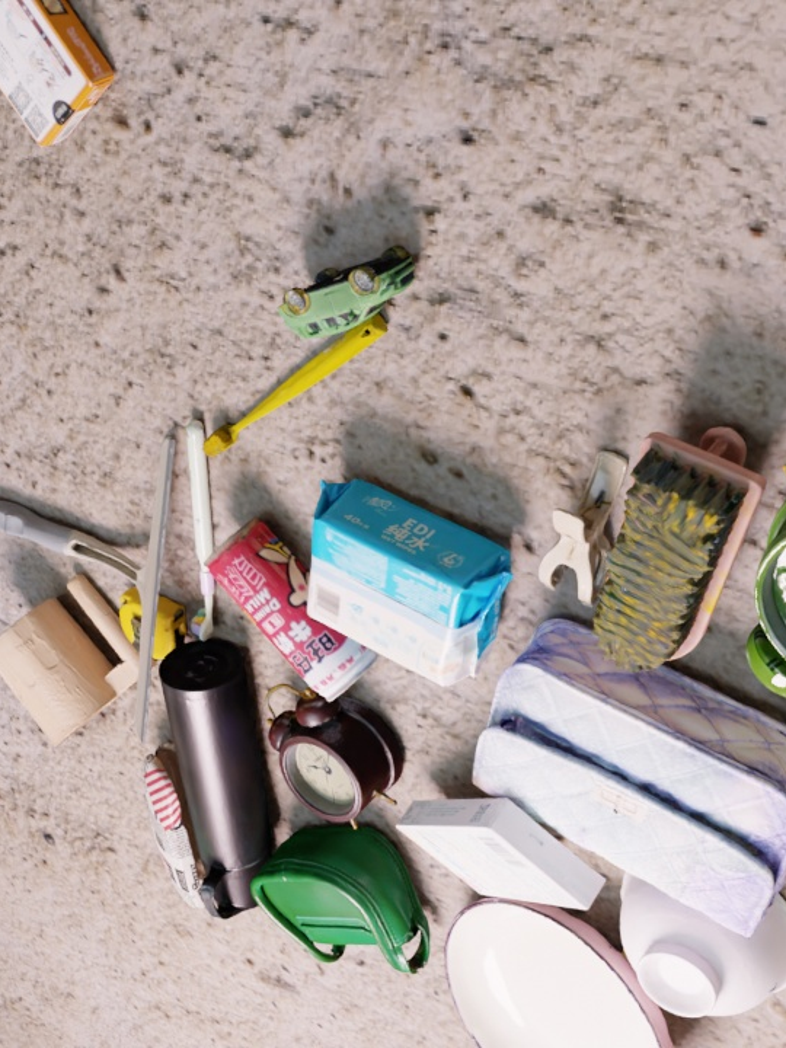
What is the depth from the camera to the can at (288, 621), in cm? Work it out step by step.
Opposite edges: (229, 538), (356, 681)
True size across the view ≈ 13.6 cm
Size in the image = √((356 - 229)² + (681 - 538)²) = 191 px
Focal length ≈ 1340 px
Depth = focal length · true size / size in the image = 1340 · 13.6 / 191 = 95.4 cm
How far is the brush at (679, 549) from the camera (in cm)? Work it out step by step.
Opposite edges: (719, 427), (620, 667)
True size across the view ≈ 13.9 cm
Size in the image = √((719 - 620)² + (667 - 427)²) = 260 px
Depth = focal length · true size / size in the image = 1340 · 13.9 / 260 = 71.6 cm
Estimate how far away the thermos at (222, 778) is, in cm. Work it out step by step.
Opposite edges: (201, 640), (243, 911)
True size across the view ≈ 22.3 cm
Size in the image = √((243 - 201)² + (911 - 640)²) = 274 px
Depth = focal length · true size / size in the image = 1340 · 22.3 / 274 = 109.1 cm
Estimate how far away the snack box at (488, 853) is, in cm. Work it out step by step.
Opposite edges: (440, 798), (585, 910)
True size across the view ≈ 12.4 cm
Size in the image = √((585 - 440)² + (910 - 798)²) = 183 px
Depth = focal length · true size / size in the image = 1340 · 12.4 / 183 = 90.8 cm
